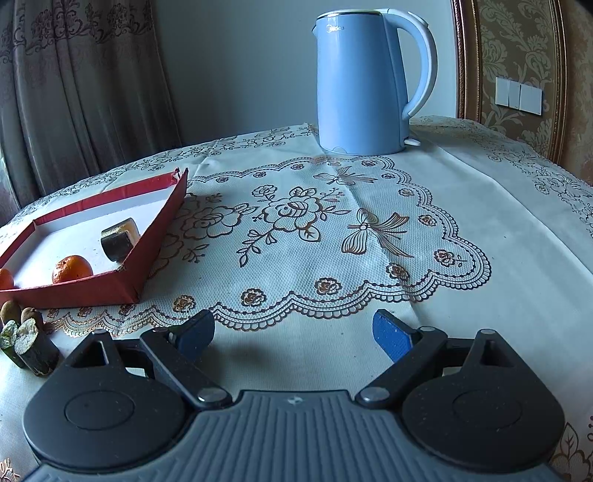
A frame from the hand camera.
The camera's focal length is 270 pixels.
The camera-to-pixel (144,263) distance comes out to 21 cm.
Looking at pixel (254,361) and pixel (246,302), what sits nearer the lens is pixel (254,361).
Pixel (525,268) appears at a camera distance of 17 cm.
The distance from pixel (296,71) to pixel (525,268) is 103 cm.
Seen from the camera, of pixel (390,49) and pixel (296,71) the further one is pixel (296,71).
